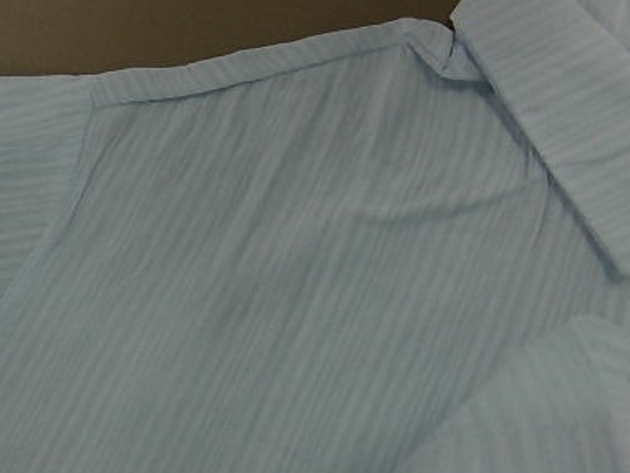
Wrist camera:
How far away from the viewer does pixel x=493, y=148 sit? No need to be exact. Reply in plain English.
Close to 30 cm.
How far away from the viewer does pixel x=428, y=24 sit? No need to be exact. Reply in plain English.
Close to 32 cm.
How far away from the viewer does pixel x=453, y=404 sit? No need to be exact. Reply in plain English.
Close to 28 cm.
How far away from the viewer does pixel x=416, y=331 sit? No need to be exact. Reply in plain English.
Close to 29 cm.
How far away from the viewer does pixel x=322, y=68 sit? No need to be exact. Reply in plain English.
Close to 32 cm.
